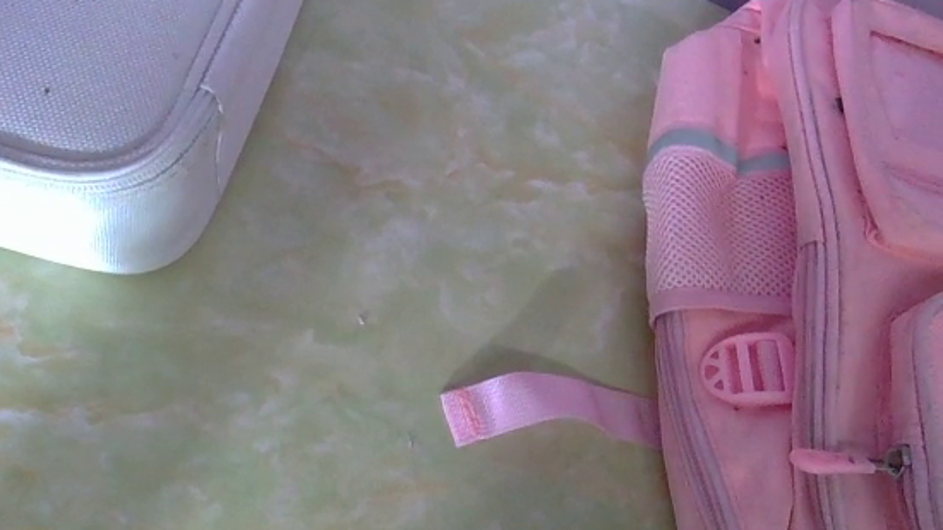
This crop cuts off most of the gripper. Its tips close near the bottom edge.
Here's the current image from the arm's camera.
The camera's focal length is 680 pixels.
In 3D, how far are the fingertips from the loose strap seen at (549,410)? Answer in cm. Answer in JSON.

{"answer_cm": 22.5}

Based on this wrist cam shot, is the white rounded box seen at (54,59) left of where the TCP is now? Answer in JSON.

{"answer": true}

How far forward along the tool axis does the white rounded box seen at (54,59) sit relative to the gripper's fingertips? Answer in cm. Answer in JSON.

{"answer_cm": 15.7}

